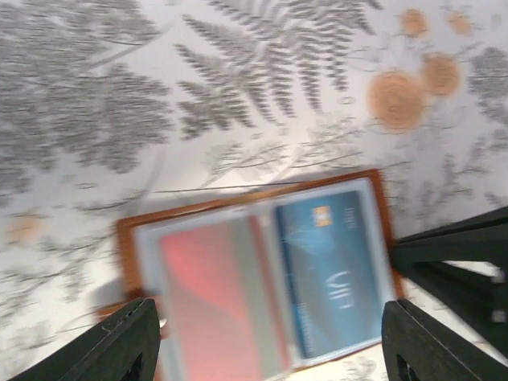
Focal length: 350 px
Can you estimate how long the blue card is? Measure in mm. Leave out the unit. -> 86
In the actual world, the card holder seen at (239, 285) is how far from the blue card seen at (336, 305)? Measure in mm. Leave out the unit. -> 56
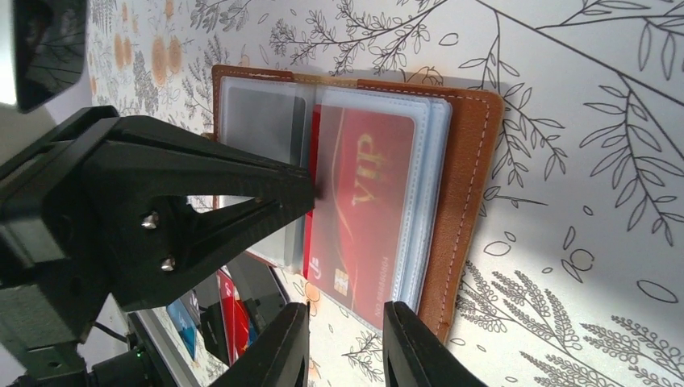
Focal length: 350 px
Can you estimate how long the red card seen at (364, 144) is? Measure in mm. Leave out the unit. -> 85
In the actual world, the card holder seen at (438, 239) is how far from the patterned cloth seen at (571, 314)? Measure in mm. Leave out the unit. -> 44
